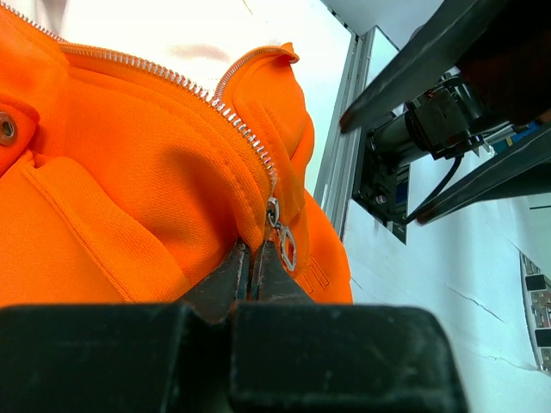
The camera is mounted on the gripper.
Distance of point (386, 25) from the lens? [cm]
I'd say 61 cm.
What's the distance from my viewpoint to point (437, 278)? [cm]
Depth: 47 cm.
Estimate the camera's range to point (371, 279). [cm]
It's 37 cm away.
